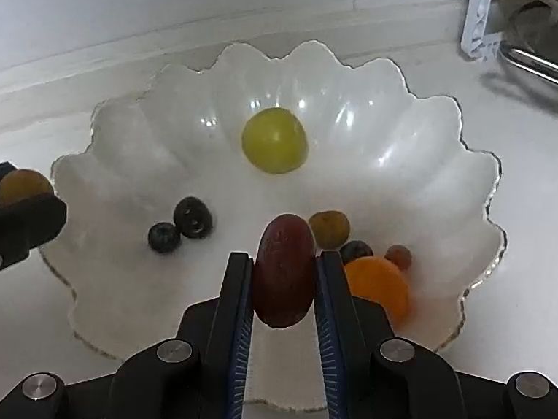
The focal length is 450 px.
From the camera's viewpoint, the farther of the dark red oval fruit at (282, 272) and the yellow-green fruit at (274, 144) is the yellow-green fruit.
